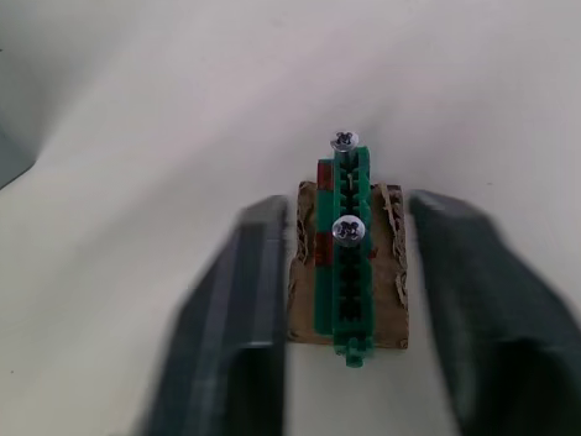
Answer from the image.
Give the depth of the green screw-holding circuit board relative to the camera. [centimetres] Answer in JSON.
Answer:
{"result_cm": 10.3}
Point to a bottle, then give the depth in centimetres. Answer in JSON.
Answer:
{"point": null, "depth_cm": null}
